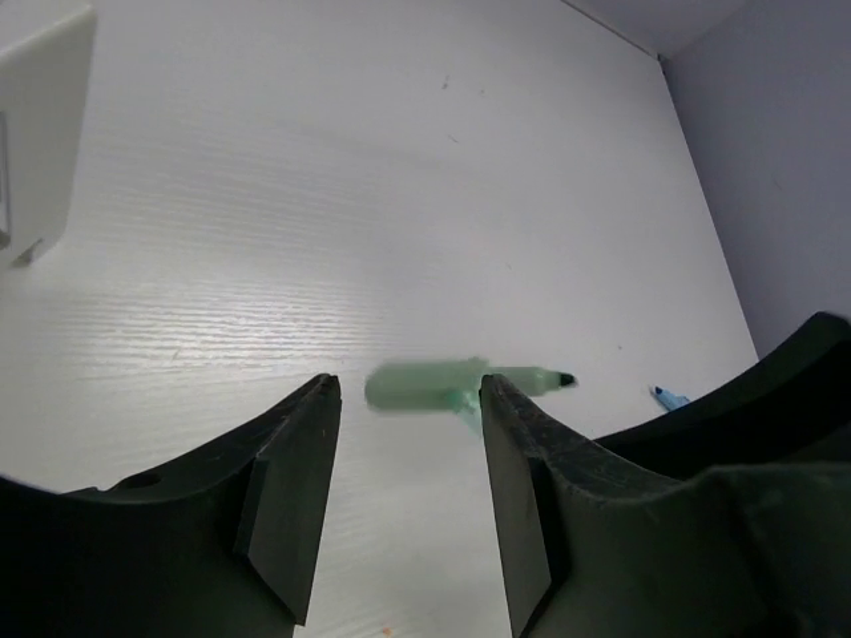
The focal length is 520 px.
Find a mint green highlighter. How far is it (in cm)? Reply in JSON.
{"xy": [400, 386], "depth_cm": 30.5}
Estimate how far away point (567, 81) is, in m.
0.549
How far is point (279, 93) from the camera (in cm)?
31.4
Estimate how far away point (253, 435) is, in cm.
9.7
